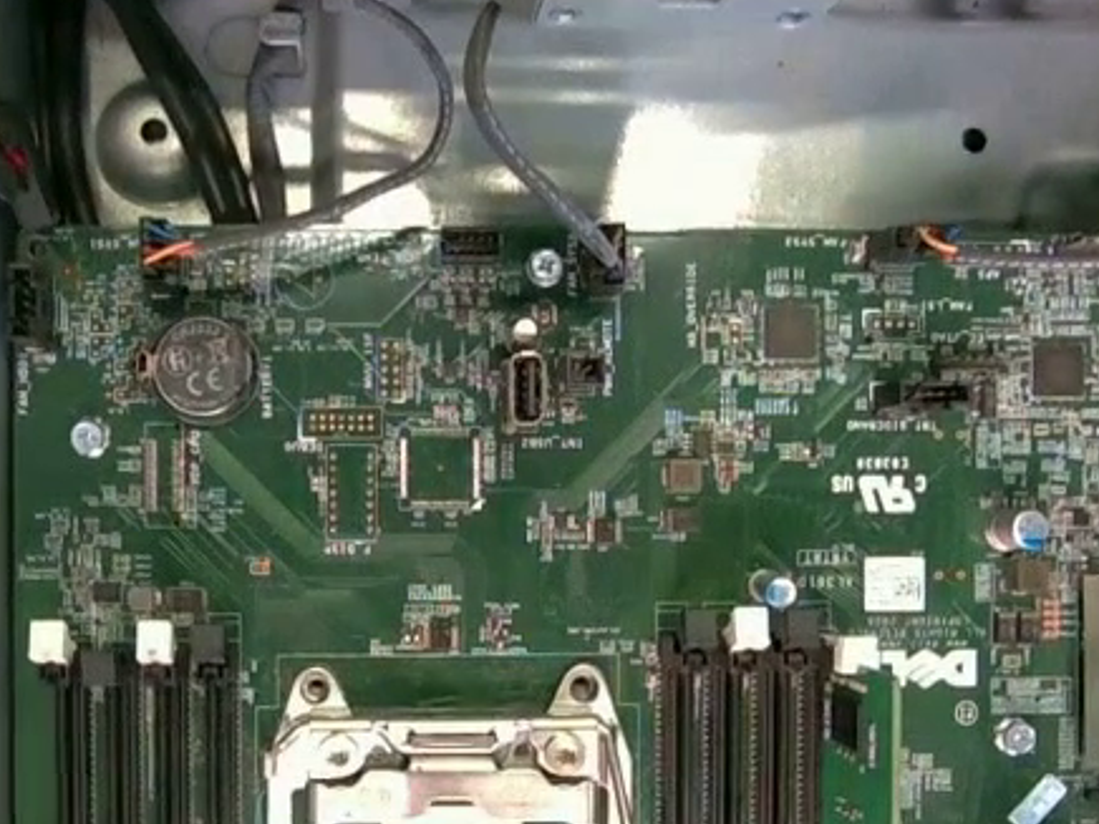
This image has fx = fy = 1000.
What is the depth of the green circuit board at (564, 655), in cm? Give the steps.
Physical size ≈ 21.9 cm
Opposite edges: (18, 655), (1080, 655)
Size in pixels = 1080 - 18 = 1062 px
Distance = focal length * physical size / size in pixels = 1000 * 21.9 / 1062 = 20.6 cm
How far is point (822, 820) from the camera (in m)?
0.203
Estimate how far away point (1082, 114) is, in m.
0.225
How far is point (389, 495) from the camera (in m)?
0.208
